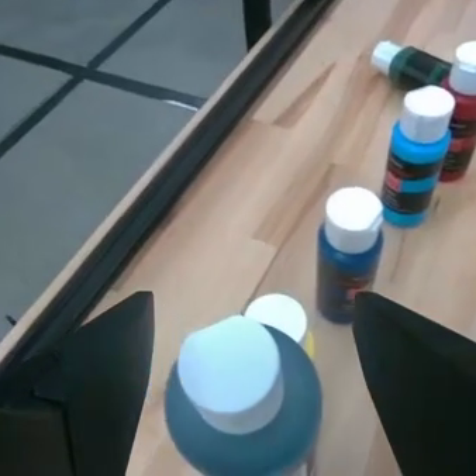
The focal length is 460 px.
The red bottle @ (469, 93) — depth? 283 mm
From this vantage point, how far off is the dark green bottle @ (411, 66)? 382 mm
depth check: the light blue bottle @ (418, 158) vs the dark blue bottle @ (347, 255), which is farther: the light blue bottle
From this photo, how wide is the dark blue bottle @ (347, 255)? 31 mm
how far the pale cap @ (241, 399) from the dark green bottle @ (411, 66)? 356 mm
